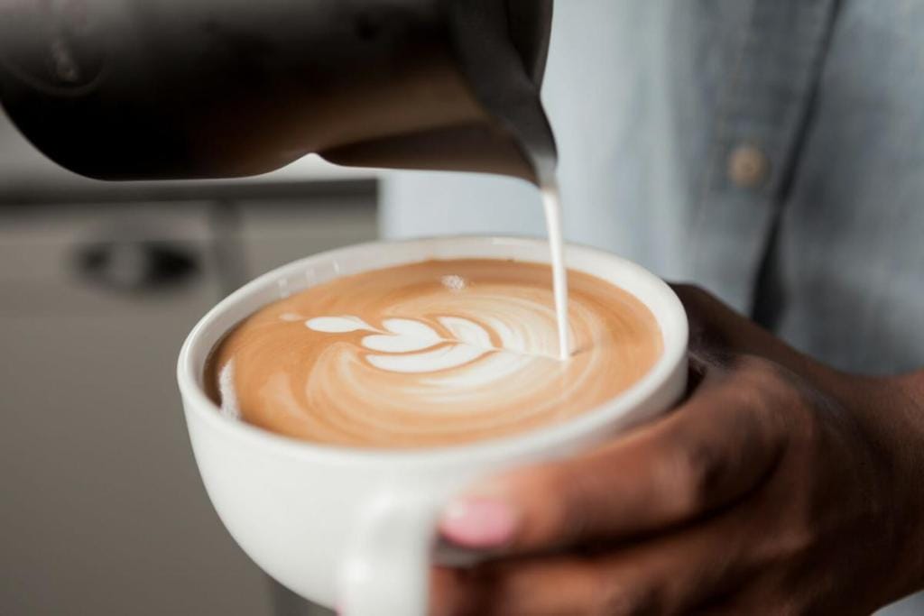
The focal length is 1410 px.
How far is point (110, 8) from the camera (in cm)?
30.1
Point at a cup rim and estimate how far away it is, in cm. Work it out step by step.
Position in the image: (435, 453)
Endpoints: (180, 386), (687, 349)
Size in the image = sqrt((687 - 180)**2 + (386 - 349)**2) = 508 px
Actual size ~ 10.8 cm
Depth = focal length * actual size / size in the image = 1410 * 10.8 / 508 = 30.0 cm
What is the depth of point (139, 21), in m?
0.300
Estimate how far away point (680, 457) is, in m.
0.291
